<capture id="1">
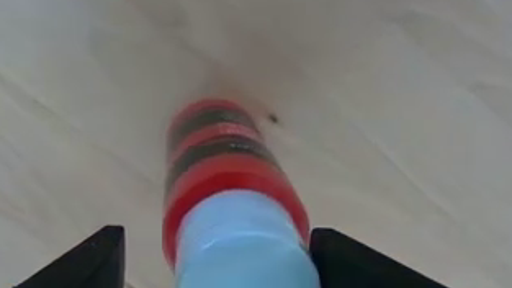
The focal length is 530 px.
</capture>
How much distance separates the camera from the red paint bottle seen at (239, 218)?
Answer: 10.1 centimetres
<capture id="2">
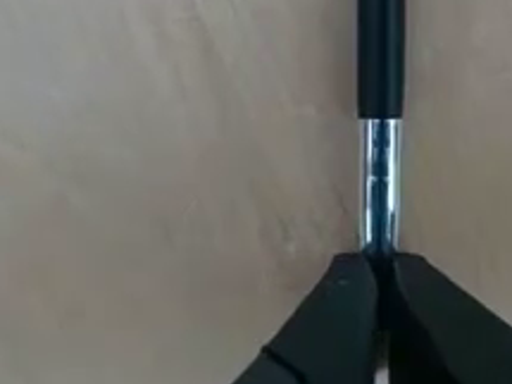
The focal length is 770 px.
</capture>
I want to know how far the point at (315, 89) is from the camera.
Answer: 8.4 centimetres
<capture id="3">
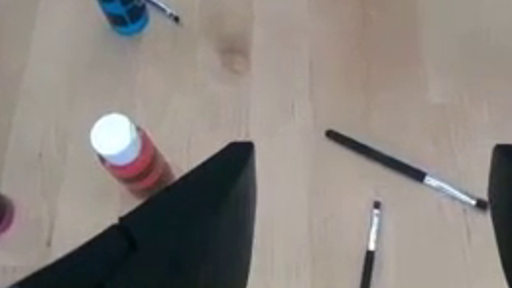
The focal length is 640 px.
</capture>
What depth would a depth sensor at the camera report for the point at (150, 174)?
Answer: 44.8 centimetres
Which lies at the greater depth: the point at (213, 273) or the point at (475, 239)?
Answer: The point at (475, 239)
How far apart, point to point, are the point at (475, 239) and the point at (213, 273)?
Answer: 41.1 centimetres
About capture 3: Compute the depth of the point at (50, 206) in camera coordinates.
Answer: 50.0 centimetres
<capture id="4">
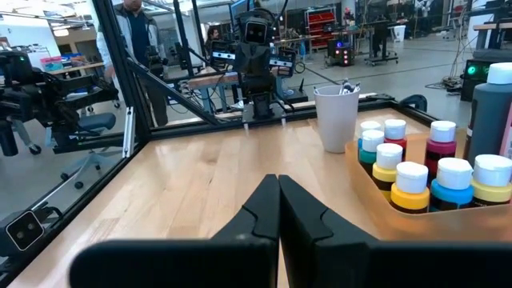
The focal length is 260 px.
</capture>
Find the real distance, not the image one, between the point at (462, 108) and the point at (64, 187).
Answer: 425.9 centimetres
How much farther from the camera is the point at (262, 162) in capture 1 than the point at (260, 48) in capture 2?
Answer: 4.5 centimetres
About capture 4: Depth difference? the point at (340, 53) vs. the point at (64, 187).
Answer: 300.9 centimetres
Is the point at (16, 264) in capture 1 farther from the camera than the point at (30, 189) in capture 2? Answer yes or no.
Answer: Yes
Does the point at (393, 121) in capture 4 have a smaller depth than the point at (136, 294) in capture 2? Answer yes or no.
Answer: No
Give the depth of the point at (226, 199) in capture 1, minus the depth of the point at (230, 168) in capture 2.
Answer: 2.2 centimetres
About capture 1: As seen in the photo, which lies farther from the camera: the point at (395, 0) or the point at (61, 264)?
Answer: The point at (395, 0)
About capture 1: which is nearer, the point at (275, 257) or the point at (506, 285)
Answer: The point at (275, 257)
